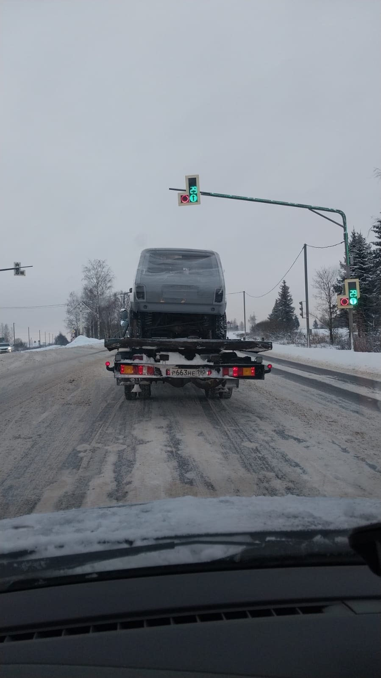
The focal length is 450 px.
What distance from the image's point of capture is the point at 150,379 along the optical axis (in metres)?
7.42

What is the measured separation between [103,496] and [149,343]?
3.24m

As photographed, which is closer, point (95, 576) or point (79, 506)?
point (95, 576)

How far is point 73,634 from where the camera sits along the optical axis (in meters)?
1.59

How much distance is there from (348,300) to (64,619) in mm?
17553

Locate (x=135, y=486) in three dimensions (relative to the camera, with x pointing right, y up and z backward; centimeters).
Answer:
(-53, -141, -430)

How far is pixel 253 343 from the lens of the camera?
24.1 feet

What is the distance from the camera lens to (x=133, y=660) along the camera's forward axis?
1.44 metres

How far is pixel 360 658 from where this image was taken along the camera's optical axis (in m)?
1.44

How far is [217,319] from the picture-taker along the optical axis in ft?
30.5

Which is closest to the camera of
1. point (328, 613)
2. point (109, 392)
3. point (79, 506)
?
point (328, 613)

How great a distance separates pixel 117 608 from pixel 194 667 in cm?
42

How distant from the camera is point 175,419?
7195 millimetres

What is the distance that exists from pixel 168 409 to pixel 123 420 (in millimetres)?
1084

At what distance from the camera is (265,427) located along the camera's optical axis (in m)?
6.74

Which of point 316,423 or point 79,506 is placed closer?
point 79,506

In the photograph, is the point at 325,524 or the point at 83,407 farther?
the point at 83,407

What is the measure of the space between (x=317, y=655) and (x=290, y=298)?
74.1 m

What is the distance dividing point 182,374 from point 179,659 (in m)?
5.74

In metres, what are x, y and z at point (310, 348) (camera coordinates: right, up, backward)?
(6.97, -0.54, -26.20)

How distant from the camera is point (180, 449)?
5.56 m

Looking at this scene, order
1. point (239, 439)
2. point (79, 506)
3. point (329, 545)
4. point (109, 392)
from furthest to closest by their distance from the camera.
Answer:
point (109, 392)
point (239, 439)
point (79, 506)
point (329, 545)

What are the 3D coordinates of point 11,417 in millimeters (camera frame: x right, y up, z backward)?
(-2981, -1307, -7484)
